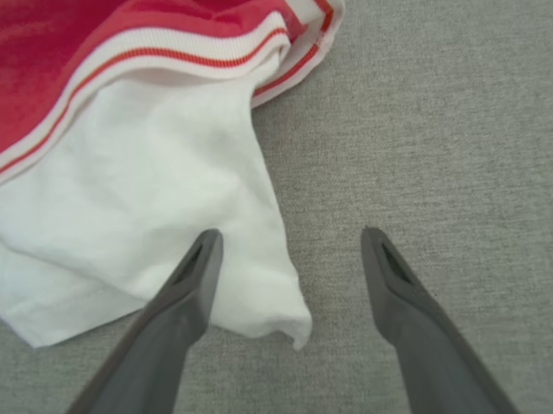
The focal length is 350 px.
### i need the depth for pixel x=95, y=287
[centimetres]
11.2

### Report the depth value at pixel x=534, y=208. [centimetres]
12.2

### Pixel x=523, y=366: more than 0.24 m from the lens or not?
No

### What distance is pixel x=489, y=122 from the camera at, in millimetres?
136

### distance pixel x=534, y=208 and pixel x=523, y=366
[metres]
0.054

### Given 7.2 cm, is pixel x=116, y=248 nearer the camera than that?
No

